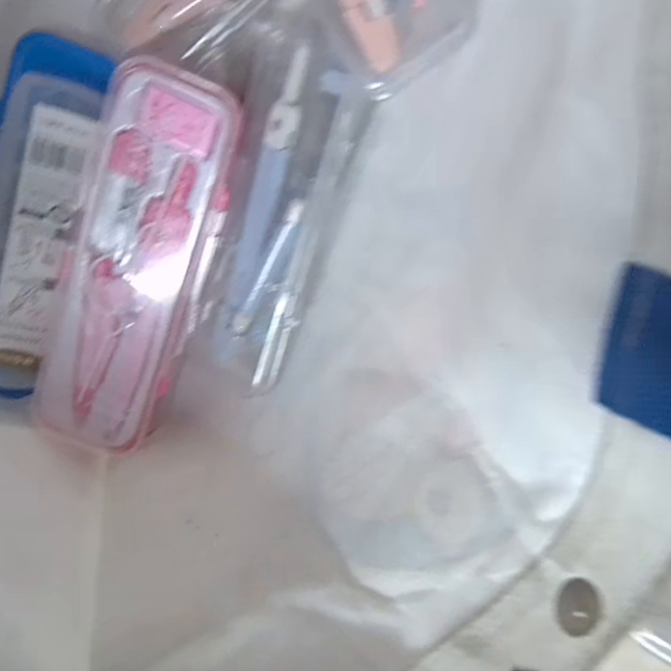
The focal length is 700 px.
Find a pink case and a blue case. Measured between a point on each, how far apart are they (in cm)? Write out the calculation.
Pink case: at (146, 227), depth ~ 27.6 cm
Blue case: at (57, 68), depth ~ 27.3 cm
Offset in the image plane ~ 6.7 cm
Depth offset = 27.6 - 27.3 = 0.3 cm
Total distance = sqrt(offset in the image plane**2 + depth offset**2) = sqrt(6.7**2 + 0.3**2) = 6.7 cm
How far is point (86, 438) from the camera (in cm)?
30.5
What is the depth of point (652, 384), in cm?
15.3
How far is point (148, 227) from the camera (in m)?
0.276
